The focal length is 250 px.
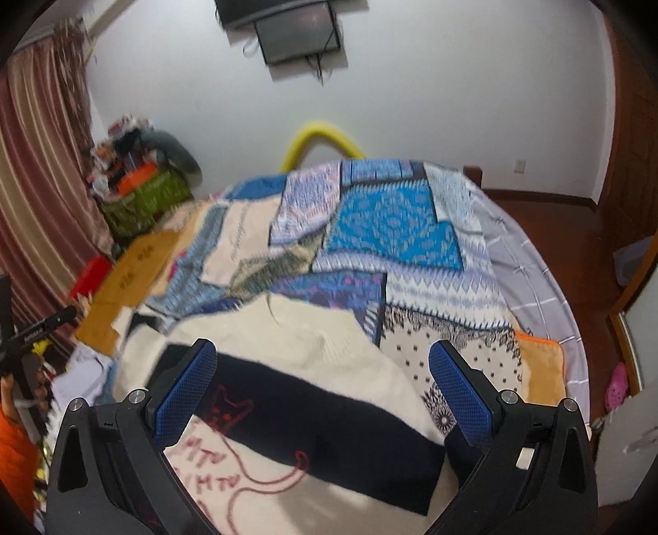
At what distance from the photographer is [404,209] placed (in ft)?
1.749

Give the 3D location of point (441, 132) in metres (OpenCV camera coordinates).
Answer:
(0.674, -0.794, 1.158)

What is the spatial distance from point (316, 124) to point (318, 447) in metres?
1.460

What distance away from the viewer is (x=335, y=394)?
0.254m

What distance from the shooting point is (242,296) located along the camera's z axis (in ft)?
1.406

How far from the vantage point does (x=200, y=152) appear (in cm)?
144.7

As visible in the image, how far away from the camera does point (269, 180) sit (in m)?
0.792

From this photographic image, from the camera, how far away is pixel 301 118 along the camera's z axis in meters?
1.245

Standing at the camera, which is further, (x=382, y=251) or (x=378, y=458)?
(x=382, y=251)

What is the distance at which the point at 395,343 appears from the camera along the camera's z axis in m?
0.301

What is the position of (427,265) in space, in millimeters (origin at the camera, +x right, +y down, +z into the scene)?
(184, -13, 414)

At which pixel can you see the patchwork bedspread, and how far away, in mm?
(415, 230), 488 mm

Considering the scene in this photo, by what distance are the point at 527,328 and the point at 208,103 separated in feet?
5.842

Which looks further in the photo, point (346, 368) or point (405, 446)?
point (346, 368)

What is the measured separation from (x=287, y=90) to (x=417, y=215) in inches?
45.06

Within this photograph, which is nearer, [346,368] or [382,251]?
[346,368]

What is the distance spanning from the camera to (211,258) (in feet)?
2.013

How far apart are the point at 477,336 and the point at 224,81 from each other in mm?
1645
